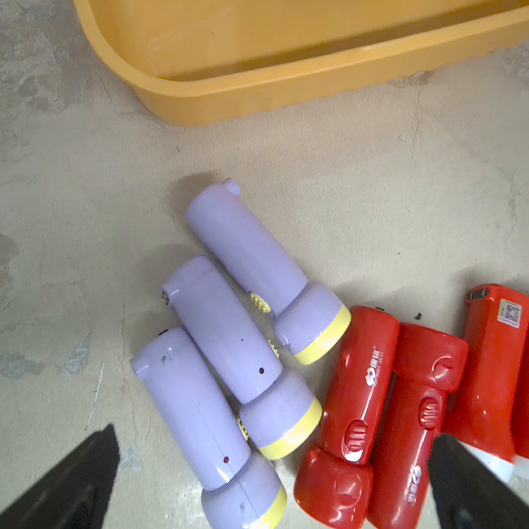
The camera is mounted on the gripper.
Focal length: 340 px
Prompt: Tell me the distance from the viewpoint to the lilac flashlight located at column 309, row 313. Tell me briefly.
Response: Estimated at 203 mm.

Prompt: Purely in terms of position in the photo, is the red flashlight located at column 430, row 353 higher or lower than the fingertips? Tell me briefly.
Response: The red flashlight located at column 430, row 353 is higher in the photo.

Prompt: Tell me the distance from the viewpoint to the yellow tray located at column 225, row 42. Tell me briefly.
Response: Estimated at 251 mm.

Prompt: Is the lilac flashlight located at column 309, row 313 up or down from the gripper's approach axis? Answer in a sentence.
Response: You'd move down.

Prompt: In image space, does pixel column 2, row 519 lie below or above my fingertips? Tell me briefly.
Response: In the picture, pixel column 2, row 519 is below the fingertips.

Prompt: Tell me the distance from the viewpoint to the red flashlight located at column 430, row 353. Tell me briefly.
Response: Estimated at 209 mm.

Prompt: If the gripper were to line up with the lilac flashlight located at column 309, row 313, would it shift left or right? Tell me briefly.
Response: Right for the lilac flashlight located at column 309, row 313.

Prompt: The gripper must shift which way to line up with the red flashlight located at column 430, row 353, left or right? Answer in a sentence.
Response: I'd say right.

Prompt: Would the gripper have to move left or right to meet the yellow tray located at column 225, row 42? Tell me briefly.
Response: My answer: left.

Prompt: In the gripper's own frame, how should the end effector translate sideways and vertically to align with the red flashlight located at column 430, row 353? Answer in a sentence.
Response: Move the gripper 95 mm to the right and 54 mm down.

